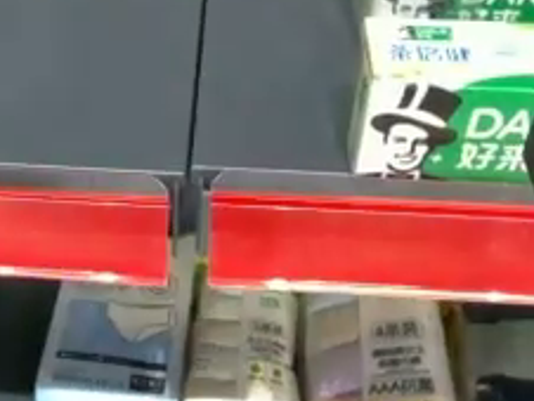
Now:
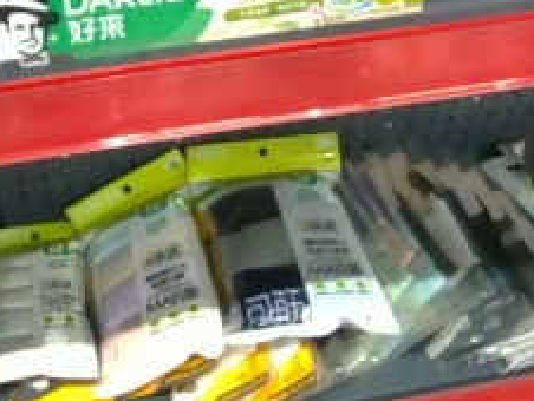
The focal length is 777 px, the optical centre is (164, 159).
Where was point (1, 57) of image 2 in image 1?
[361, 168]
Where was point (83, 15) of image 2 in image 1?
[488, 140]
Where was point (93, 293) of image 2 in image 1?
[305, 347]
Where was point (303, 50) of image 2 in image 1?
out of view
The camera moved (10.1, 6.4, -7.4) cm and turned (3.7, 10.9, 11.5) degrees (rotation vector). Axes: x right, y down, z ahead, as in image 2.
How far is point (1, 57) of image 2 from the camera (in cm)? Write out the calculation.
In image 1: (361, 168)
Lens distortion: small
Without the rotation = (361, 168) rotated by (-3.7, -10.9, -11.5) degrees = (213, 193)
Parallax in x = 213 - 1 = 212 px
Pixels from centre = 213 - 164 = 49 px
Depth = (focal length * move right - pixels from centre * move ahead) / parallax = (777 * 10.1 - 49 * (-7.4)) / 212 = (7847.7 - (-362.6)) / 212 = 8210.3 / 212 = 38.7 cm
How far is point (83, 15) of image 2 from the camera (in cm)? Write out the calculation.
In image 1: (488, 140)
Lens distortion: small
Without the rotation = (488, 140) rotated by (-3.7, -10.9, -11.5) degrees = (321, 143)
Parallax in x = 321 - 83 = 238 px
Pixels from centre = 321 - 164 = 157 px
Depth = (focal length * move right - pixels from centre * move ahead) / parallax = (777 * 10.1 - 157 * (-7.4)) / 238 = (7847.7 - (-1161.8)) / 238 = 9009.5 / 238 = 37.9 cm
